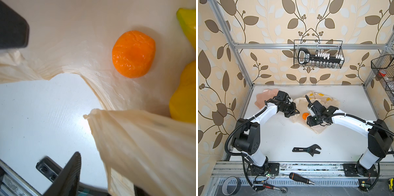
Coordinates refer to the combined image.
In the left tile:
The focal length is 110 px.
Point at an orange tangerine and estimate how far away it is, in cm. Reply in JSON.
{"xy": [134, 54], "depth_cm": 14.4}
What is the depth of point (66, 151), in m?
0.22
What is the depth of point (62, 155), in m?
0.22
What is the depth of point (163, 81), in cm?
16.6
